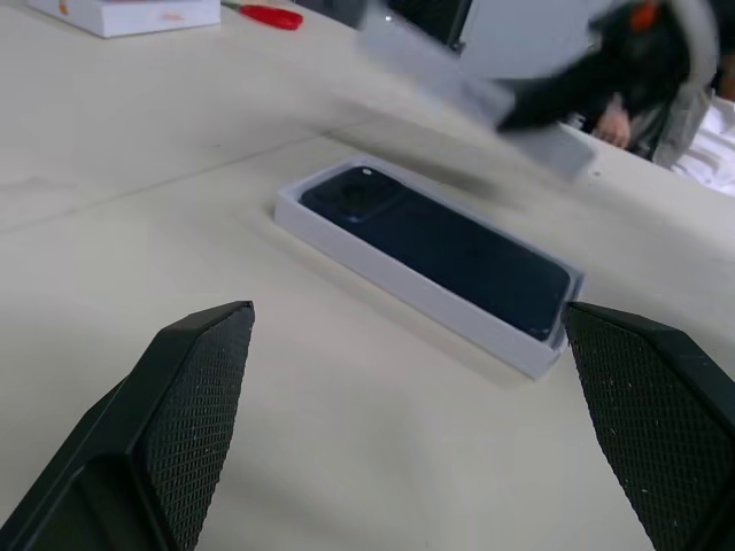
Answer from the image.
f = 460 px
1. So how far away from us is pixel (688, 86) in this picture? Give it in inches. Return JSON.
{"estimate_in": 10.7}
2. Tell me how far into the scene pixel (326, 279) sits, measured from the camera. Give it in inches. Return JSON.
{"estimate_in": 10.0}
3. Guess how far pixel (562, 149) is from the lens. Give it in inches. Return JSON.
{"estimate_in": 12.6}
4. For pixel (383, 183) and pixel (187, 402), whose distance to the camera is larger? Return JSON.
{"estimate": "pixel (383, 183)"}
